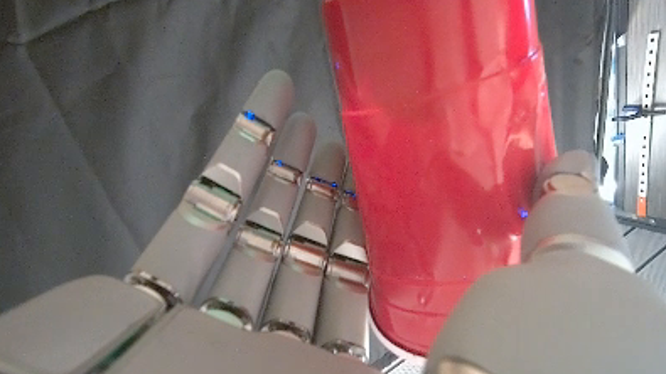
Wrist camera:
Does the point at x=633, y=19 lie farther from the camera than the point at x=425, y=31?

yes

What's the distance to the point at x=53, y=2 from the camera position? Give it in metres. Roughly is fine.

Maybe 0.48 meters.

How far is the point at x=53, y=2 away from the point at x=68, y=64? Give it in metres. Roughly is fine.

approx 0.06 meters

Estimate how far the point at x=476, y=68 lies from the point at x=516, y=196 in the physical scene. Give it in metres. Roughly is fine.

~0.03 meters

